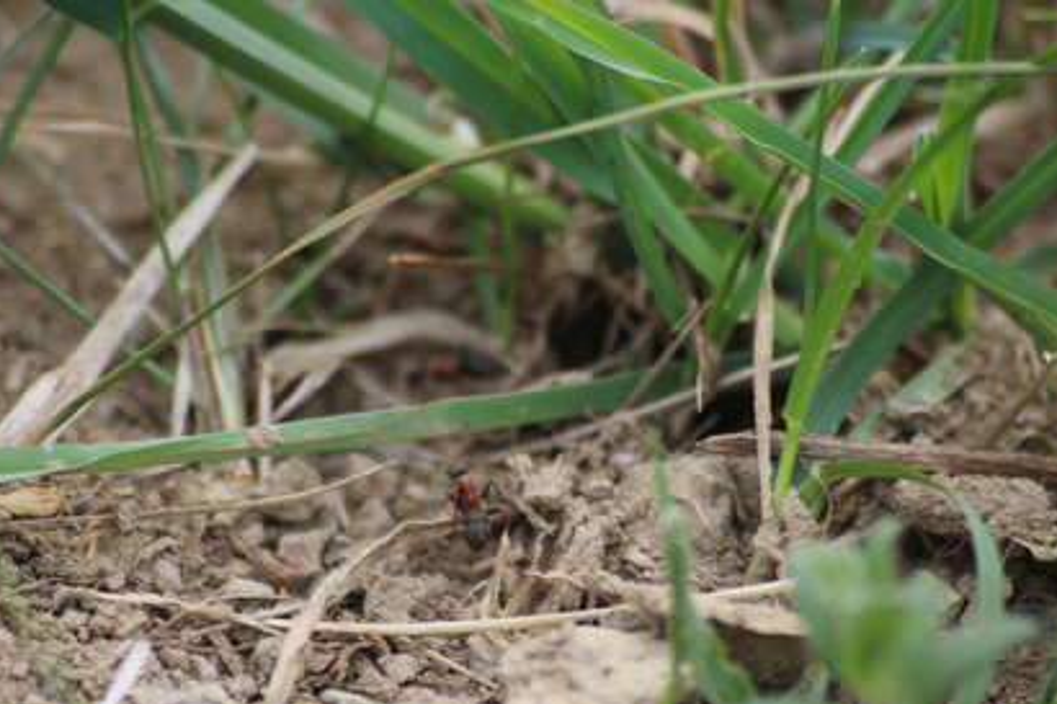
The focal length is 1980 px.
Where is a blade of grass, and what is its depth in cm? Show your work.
Position in the image: (852, 282)
Opposite edges: (774, 488), (991, 91)
Span in the image = sqrt((991 - 774)^2 + (488 - 91)^2) = 452 px
Actual span: about 4.1 cm
Depth = focal length * actual span / span in the image = 1980 * 4.1 / 452 = 18.0 cm
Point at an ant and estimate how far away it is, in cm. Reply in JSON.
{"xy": [470, 506], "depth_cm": 19.6}
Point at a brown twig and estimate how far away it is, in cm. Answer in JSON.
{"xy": [952, 460], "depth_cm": 18.5}
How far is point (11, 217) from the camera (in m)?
0.239
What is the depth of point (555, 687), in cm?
16.7
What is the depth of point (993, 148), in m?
0.255
